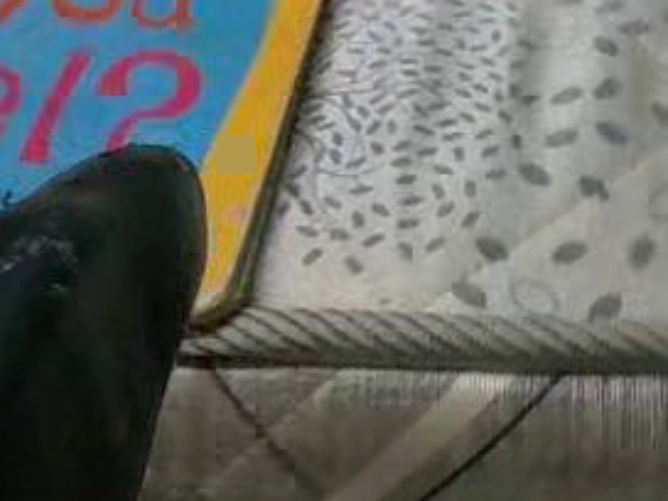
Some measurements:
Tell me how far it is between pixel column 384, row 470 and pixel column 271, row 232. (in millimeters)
Approximately 58 mm.
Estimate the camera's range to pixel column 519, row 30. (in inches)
The depth is 10.2 in.
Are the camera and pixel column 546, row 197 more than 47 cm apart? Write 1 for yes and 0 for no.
0
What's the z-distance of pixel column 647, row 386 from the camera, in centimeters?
Pixel column 647, row 386 sits about 19.9 cm away.
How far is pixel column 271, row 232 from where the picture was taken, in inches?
9.1 in or so.
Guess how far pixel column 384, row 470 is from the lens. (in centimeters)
Its depth is about 21.4 cm.
